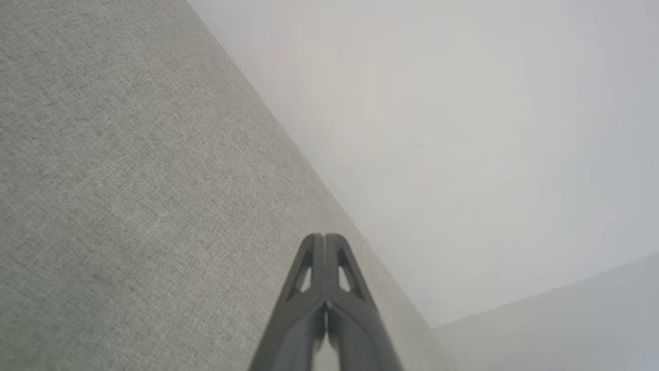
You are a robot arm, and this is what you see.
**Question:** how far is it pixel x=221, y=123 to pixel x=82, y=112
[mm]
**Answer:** Approx. 119 millimeters

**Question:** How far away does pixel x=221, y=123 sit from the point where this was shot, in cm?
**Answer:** Approx. 30.0 centimeters

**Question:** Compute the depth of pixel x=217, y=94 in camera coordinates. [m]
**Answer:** Approx. 0.320 meters

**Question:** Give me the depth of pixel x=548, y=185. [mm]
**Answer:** Approx. 628 millimeters

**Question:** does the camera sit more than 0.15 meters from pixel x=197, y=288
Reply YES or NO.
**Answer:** YES

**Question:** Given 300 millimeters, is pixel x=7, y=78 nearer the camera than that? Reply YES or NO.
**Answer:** YES

